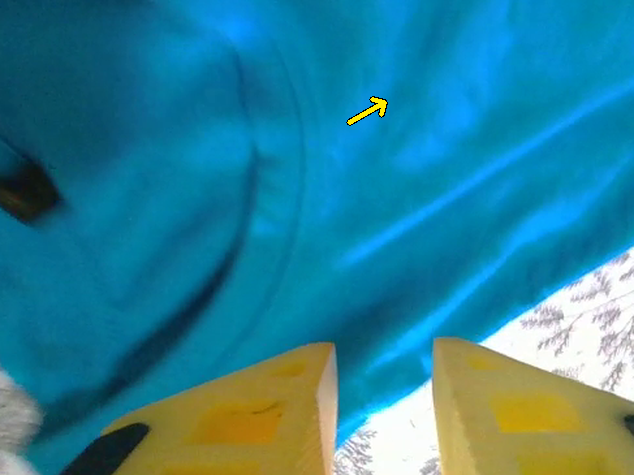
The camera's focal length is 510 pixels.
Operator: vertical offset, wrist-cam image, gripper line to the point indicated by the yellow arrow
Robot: Shift 23 mm up to line up.
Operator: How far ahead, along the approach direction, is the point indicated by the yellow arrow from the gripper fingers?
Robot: Still 90 mm.
